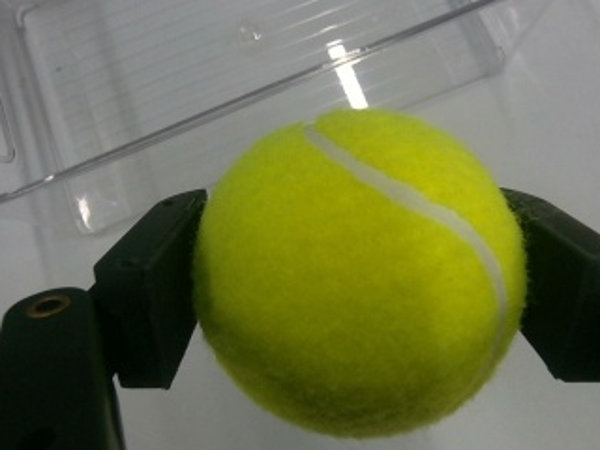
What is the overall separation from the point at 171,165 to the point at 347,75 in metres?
0.11

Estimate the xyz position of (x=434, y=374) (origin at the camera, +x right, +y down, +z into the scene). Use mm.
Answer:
(21, 23, 62)

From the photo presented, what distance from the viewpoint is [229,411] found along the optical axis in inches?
8.07

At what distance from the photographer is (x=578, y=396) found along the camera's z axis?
190 millimetres

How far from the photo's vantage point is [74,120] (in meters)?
0.24

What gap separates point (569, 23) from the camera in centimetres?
22.4

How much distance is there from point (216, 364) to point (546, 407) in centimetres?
16.4

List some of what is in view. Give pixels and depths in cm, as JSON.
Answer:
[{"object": "tray", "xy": [154, 85], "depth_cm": 24.0}, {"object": "yellow tennis ball", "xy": [357, 272], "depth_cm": 6.1}]

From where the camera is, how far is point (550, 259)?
0.246 feet

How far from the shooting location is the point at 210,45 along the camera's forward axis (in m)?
0.24

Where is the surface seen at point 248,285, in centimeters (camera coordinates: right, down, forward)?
(-0.8, 1.0, 6.7)

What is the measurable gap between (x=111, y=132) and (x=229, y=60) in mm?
79

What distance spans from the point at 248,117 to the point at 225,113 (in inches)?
0.51

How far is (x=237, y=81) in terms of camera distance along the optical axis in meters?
0.23

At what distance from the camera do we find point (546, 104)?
0.711 feet

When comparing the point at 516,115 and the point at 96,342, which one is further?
the point at 516,115

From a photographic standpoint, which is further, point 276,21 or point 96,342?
point 276,21

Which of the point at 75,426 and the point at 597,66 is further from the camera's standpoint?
the point at 597,66
